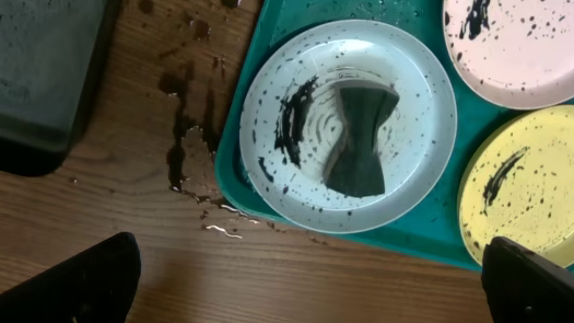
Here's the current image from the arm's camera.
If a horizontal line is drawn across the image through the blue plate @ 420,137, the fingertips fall below it.
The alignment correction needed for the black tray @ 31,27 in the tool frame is 203 millimetres to the left and 24 millimetres up.
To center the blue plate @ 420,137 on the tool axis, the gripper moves 100 millimetres to the right and 80 millimetres down.
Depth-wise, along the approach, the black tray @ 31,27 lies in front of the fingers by 189 millimetres.
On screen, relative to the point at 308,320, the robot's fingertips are higher.
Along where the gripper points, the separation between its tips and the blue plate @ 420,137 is 218 millimetres.
